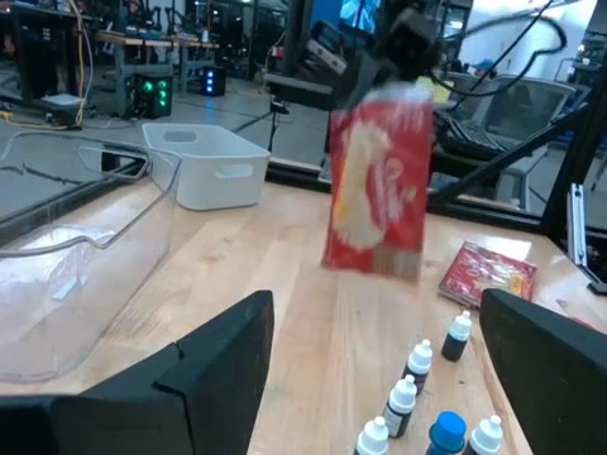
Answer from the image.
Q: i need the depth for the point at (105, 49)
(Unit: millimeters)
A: 4817 millimeters.
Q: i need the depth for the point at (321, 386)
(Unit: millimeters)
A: 325 millimeters.
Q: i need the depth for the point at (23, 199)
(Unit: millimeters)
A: 559 millimeters.
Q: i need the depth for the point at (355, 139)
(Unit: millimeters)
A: 339 millimeters.
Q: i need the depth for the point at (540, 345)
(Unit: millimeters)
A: 76 millimeters.
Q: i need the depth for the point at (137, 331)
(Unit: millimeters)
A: 357 millimeters.
